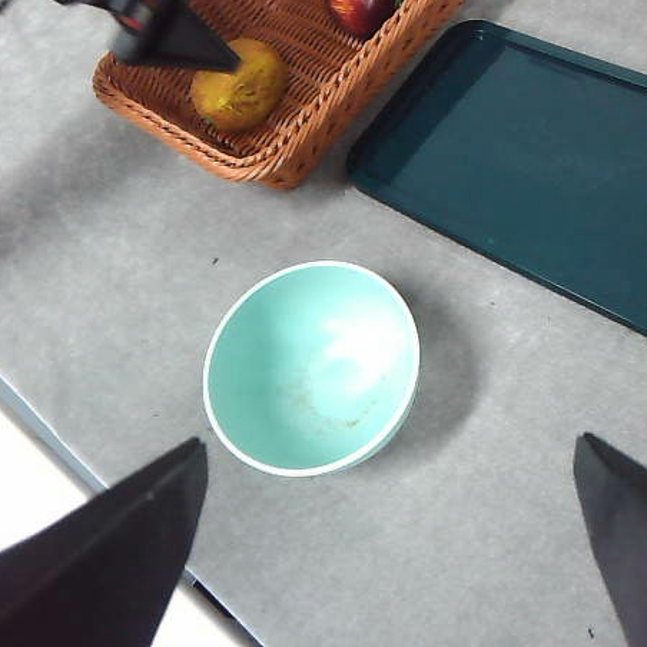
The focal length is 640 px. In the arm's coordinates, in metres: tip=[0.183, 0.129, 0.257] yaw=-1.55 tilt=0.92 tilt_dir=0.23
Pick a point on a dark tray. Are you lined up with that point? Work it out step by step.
Dark tray: at (594, 175)
Going straight down, the gripper lands at: (515, 591)
Gap right in the picture ~ 0.073 m
Gap up in the picture ~ 0.239 m
Picture right, in the arm's axes = (cos(yaw), sin(yaw)) = (cos(-1.55), sin(-1.55)) = (0.021, -1.000)
Picture up, in the arm's axes = (-sin(yaw), cos(yaw)) = (1.000, 0.021)
Move = gap right * picture right + gap up * picture up = 0.073 * (0.021, -1.000) + 0.239 * (1.000, 0.021) = (0.241, -0.068) m
New position = tip + move = (0.183, 0.129) + (0.241, -0.068) = (0.424, 0.061) m
Length of the move = sqrt(0.241**2 + (-0.068)**2) = 0.250 m
Lined up (within 0.02 m)? 0.250 >= 0.02, so no
